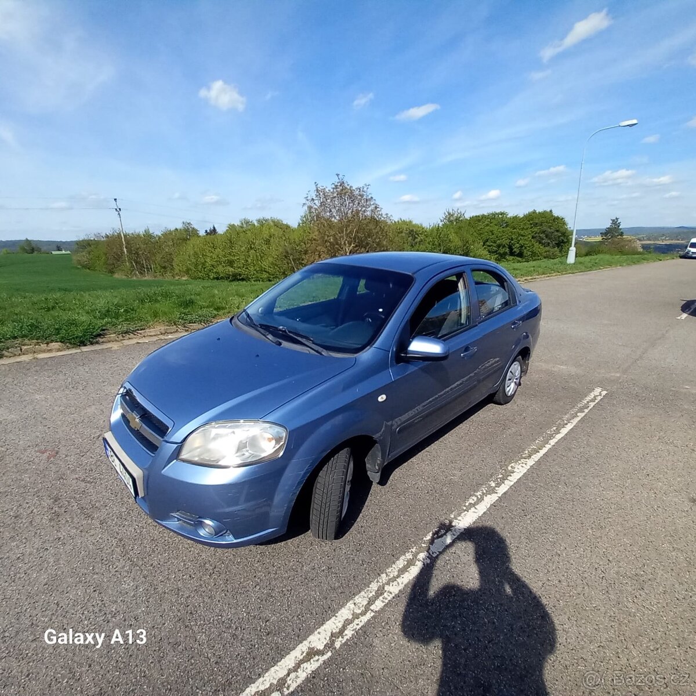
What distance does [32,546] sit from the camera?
2.29m

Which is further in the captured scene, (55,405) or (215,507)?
(55,405)

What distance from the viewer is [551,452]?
345 cm

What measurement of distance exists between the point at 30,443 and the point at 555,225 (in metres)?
64.9

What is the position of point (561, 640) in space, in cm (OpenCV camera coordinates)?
(100, 137, 184)

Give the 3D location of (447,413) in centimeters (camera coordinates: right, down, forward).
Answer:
(81, 53, 320)

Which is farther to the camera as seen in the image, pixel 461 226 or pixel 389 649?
pixel 461 226

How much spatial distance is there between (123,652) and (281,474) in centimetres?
101

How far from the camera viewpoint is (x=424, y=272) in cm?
310

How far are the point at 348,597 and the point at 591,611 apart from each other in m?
1.23

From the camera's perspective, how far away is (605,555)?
2.33 meters

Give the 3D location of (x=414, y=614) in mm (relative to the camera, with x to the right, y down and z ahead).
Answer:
(330, 1325, 1948)

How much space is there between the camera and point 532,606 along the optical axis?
6.57 ft

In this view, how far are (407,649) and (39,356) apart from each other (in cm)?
575

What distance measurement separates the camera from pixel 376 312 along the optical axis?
9.23 ft

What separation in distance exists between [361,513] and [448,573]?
686mm

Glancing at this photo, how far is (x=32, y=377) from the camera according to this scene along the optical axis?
15.2 feet

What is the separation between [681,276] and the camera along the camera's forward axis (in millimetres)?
20578

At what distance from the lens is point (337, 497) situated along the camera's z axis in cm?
228

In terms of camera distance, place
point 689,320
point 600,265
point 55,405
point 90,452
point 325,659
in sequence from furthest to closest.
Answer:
point 600,265 > point 689,320 > point 55,405 > point 90,452 > point 325,659

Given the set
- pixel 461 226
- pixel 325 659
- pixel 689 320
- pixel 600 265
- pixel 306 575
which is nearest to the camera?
pixel 325 659

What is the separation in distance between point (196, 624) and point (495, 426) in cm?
300

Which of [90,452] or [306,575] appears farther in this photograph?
[90,452]
